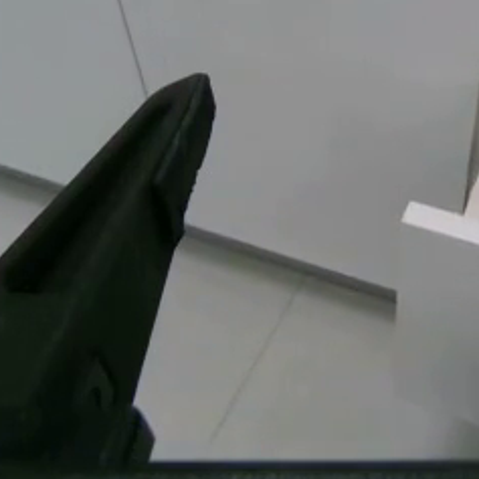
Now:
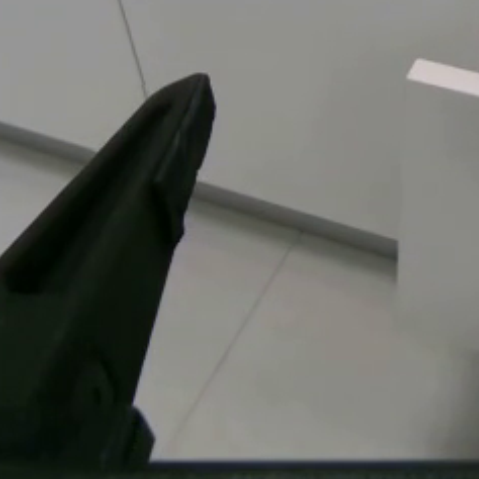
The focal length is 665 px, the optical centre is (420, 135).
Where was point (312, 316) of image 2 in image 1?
[314, 357]
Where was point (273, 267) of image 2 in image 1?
[278, 310]
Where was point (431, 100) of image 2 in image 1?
[421, 243]
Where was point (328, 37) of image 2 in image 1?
[332, 122]
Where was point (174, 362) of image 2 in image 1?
[189, 401]
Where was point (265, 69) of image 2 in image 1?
[274, 145]
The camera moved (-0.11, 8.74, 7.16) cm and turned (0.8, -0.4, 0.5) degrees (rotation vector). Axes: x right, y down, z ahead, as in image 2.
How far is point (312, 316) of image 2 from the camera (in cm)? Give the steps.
Match in image 1: (314, 357)
Lens distortion: small
With the camera's turn undone = (314, 357) rotated by (-0.8, 0.4, -0.5) degrees = (320, 368)
Disparity in y = 368 - 316 = 52 px
Pixels from centre = 368 - 135 = 233 px
Depth = (focal length * move down - pixels from centre * move ahead) / disparity = (665 * 8.74 - 233 * 7.16) / 52 = (5812.1 - 1668.28) / 52 = 4143.82 / 52 = 79.7 cm
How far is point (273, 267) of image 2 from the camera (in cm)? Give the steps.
Match in image 1: (278, 310)
Lens distortion: small
With the camera's turn undone = (278, 310) rotated by (-0.8, 0.4, -0.5) degrees = (284, 321)
Disparity in y = 321 - 267 = 54 px
Pixels from centre = 321 - 135 = 186 px
Depth = (focal length * move down - pixels from centre * move ahead) / disparity = (665 * 8.74 - 186 * 7.16) / 54 = (5812.1 - 1331.76) / 54 = 4480.34 / 54 = 83.0 cm
